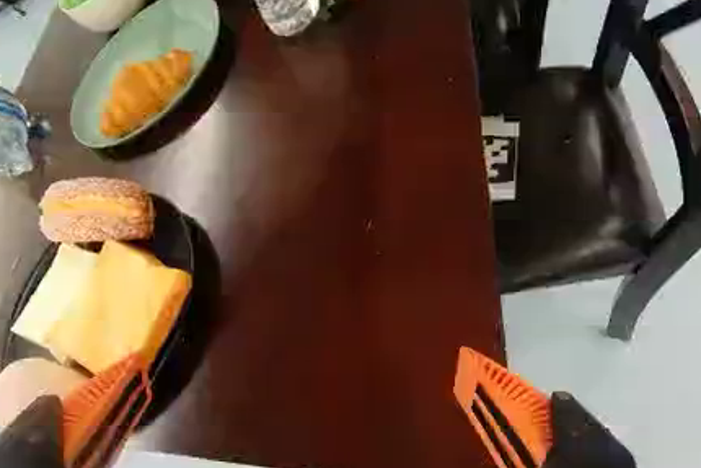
Starting at the middle of the photo, does the path to the croissant head away from or towards the left border? Answer in JSON.
Answer:
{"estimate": "towards"}
With pixel rows counted downward from the top edge, which has the smaller row number, the croissant or the filled bun? Answer in JSON.
Answer:
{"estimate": "the croissant"}
If your eyes travel up the frame, which of the filled bun or the croissant is the final one they meet? Answer in JSON.
Answer:
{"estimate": "the croissant"}
